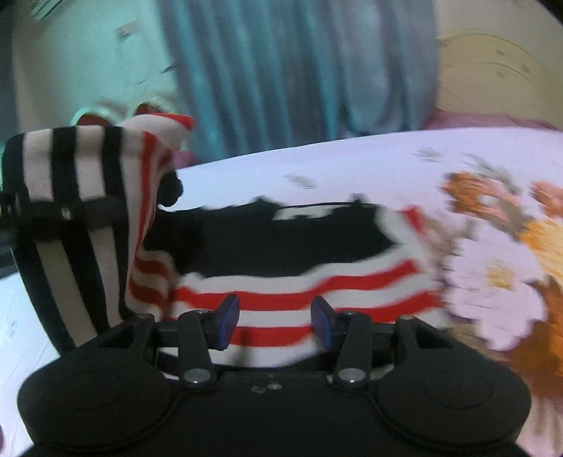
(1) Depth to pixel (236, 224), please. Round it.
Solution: 12 inches
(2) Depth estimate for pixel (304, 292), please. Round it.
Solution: 8 inches
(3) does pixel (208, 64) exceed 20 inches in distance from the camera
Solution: yes
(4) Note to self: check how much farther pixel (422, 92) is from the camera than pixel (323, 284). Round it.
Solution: 32 inches
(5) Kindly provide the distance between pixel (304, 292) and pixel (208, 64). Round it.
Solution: 56 inches
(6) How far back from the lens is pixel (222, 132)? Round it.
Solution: 55 inches
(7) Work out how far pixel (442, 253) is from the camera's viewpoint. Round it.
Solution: 9 inches
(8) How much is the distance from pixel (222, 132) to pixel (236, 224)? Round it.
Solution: 50 inches
